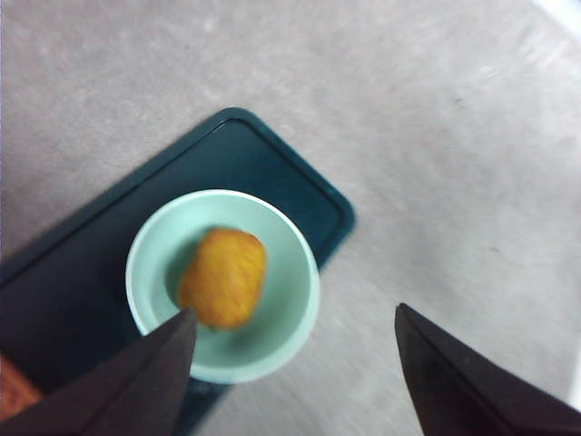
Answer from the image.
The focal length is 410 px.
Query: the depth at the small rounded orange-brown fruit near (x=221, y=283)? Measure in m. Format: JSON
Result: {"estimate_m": 0.275}
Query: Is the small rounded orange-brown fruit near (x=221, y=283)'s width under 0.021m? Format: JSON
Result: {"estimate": false}
